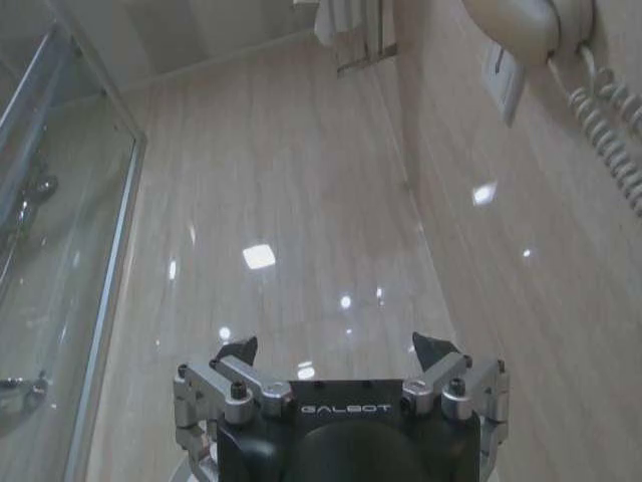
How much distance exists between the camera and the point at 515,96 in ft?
1.46

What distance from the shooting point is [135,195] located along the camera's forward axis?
1308 millimetres

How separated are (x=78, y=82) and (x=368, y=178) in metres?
1.09

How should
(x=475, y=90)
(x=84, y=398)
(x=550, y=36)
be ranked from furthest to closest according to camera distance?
(x=84, y=398) → (x=475, y=90) → (x=550, y=36)

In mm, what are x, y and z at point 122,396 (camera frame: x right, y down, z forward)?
(-602, 339, 969)

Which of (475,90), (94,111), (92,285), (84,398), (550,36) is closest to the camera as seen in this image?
(550,36)

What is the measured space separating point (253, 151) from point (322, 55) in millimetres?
516

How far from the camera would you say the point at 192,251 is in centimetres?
115.4

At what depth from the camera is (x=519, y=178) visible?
470mm

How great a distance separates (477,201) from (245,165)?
0.92 metres

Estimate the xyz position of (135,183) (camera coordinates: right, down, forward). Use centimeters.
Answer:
(-76.7, -19.4, 132.7)

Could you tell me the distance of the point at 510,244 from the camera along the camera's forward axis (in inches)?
20.63

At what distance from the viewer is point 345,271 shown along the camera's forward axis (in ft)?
3.35

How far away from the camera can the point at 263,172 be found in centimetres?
126.0

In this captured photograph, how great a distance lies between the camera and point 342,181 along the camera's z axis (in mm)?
1179

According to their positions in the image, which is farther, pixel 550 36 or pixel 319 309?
pixel 319 309

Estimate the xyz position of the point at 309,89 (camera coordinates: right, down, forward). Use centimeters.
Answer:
(-5.7, -51.5, 142.3)

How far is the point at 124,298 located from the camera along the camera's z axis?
1.11 metres

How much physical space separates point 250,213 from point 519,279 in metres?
0.90

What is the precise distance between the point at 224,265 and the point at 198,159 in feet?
1.45

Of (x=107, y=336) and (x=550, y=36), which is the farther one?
(x=107, y=336)

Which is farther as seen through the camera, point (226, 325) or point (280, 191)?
point (280, 191)

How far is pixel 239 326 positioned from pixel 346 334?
0.34 metres
